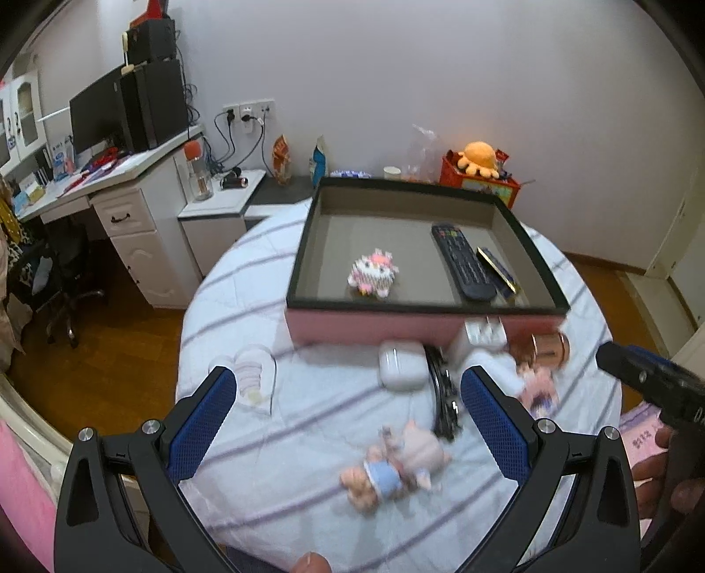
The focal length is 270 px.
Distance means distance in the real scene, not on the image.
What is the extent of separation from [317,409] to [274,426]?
3.8cm

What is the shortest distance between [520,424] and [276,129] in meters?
1.289

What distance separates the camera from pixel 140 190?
2.225ft

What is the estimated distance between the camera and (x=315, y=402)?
20.7 cm

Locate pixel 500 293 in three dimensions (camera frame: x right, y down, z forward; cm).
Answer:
(18.6, 0.4, 29.0)

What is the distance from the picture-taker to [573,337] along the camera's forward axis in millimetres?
246

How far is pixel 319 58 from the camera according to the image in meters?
0.803

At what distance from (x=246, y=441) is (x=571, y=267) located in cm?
50.6

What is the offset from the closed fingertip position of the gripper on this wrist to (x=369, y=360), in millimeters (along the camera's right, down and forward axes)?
(21, 28, 106)

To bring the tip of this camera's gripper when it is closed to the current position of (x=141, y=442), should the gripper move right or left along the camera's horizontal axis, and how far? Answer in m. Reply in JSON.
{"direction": "left", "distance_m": 0.059}

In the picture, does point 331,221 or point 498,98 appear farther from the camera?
point 498,98

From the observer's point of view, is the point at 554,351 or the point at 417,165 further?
the point at 417,165

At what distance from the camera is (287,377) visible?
0.221m

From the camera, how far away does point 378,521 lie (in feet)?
0.460

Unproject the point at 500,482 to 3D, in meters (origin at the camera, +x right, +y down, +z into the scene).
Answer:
(0.125, 0.156, 0.151)

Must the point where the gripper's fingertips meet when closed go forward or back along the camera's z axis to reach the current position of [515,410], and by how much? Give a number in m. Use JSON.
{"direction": "back", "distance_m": 0.059}

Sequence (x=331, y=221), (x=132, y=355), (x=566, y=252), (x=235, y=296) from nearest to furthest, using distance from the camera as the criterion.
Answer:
(x=235, y=296) → (x=331, y=221) → (x=132, y=355) → (x=566, y=252)

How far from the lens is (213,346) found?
9.32 inches

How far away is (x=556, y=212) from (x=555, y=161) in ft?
1.158

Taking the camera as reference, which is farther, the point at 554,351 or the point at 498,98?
the point at 498,98

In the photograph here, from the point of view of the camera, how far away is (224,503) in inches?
5.65

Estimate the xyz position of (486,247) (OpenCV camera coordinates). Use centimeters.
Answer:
(20.5, -6.3, 35.5)

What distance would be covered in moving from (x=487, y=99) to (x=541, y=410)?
1264mm

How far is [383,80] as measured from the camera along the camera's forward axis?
2.853ft

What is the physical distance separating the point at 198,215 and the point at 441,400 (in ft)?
3.457

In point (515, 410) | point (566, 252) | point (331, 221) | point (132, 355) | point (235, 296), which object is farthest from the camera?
point (566, 252)

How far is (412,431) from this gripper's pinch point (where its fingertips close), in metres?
0.094
